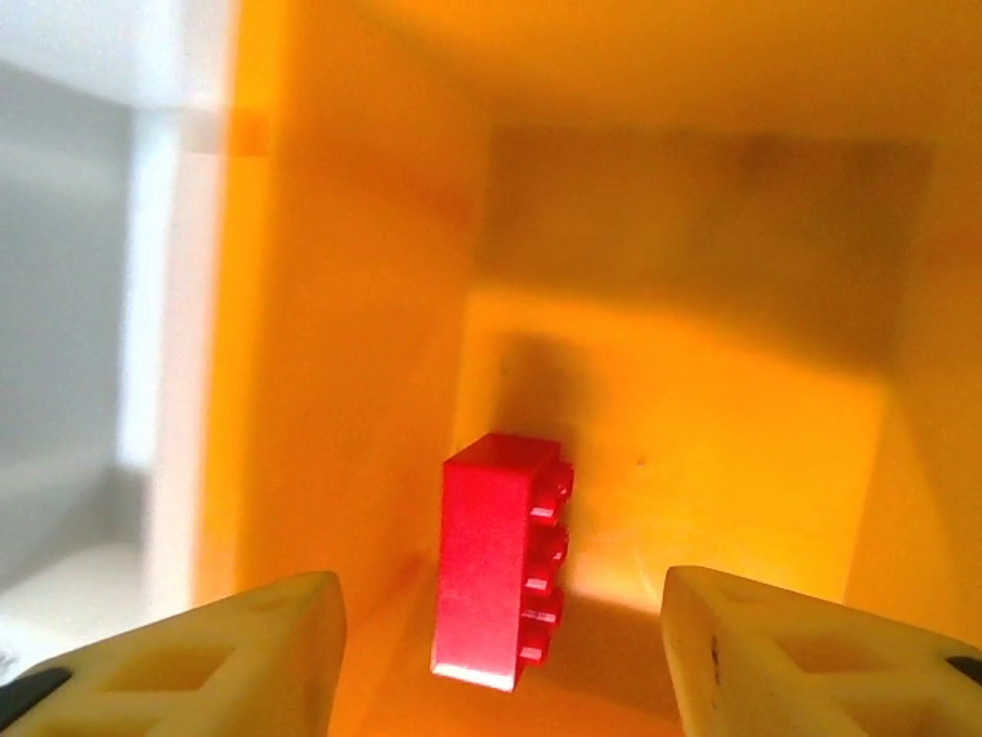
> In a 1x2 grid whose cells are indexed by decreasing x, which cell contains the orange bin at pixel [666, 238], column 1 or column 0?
column 0
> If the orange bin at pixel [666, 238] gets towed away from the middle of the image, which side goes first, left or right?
right
